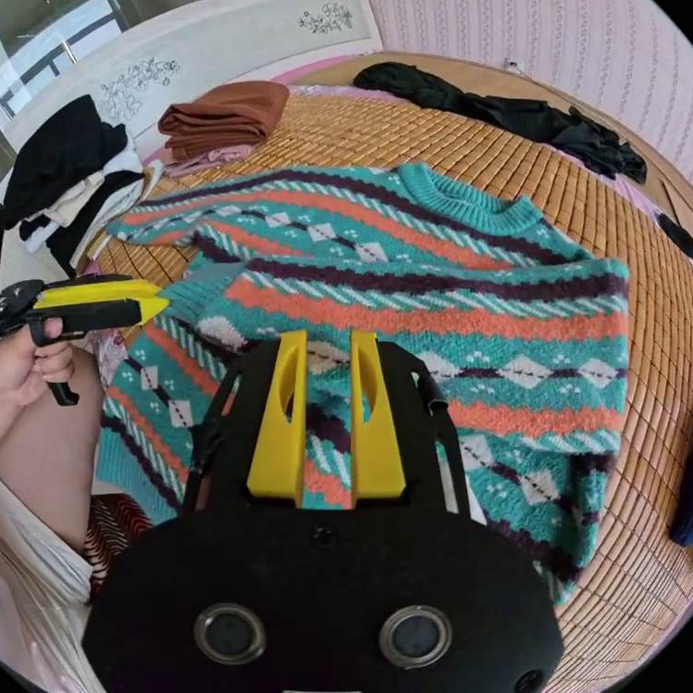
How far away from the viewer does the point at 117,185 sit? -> About 38.7cm.
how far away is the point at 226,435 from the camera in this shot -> I'd say 7.0cm.
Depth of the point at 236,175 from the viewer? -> 45.6cm, roughly.
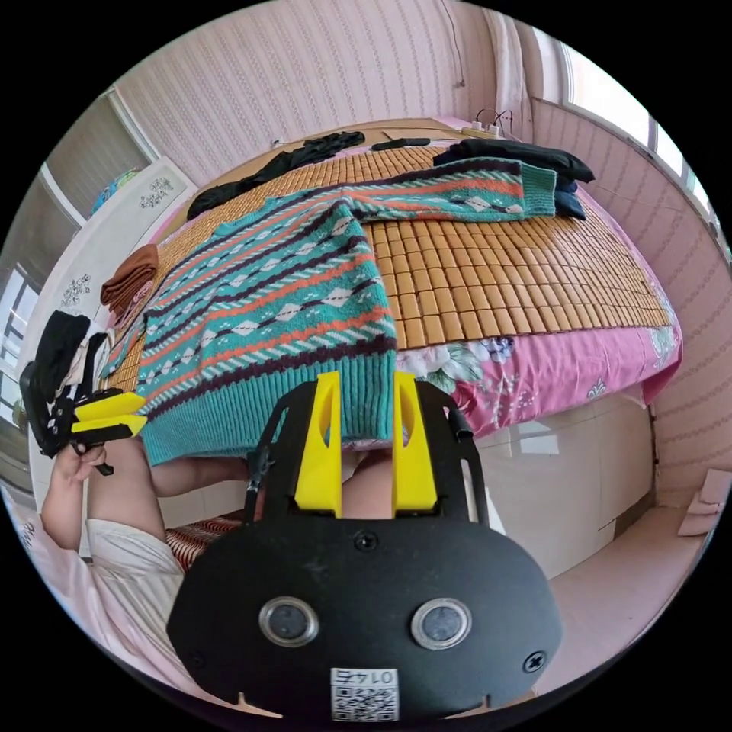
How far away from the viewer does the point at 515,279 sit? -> About 27.5cm.
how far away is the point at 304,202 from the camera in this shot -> I'd say 44.5cm.
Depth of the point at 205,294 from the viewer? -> 38.3cm, roughly.
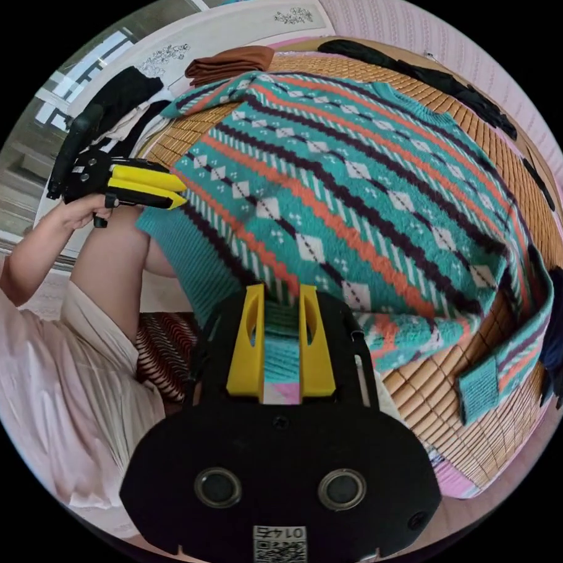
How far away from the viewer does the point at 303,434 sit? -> About 3.9cm.
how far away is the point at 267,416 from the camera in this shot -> I'd say 4.4cm.
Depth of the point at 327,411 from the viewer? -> 4.5cm, roughly.
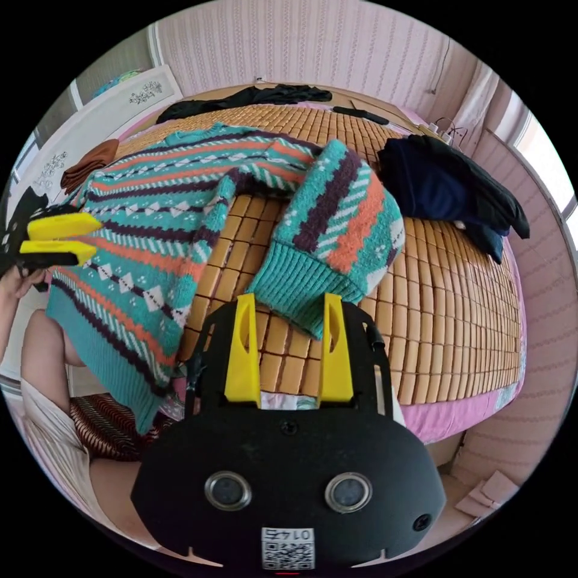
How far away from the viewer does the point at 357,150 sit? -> About 31.7cm.
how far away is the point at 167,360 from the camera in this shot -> I'd say 16.4cm.
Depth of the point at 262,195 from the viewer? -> 24.8cm, roughly.
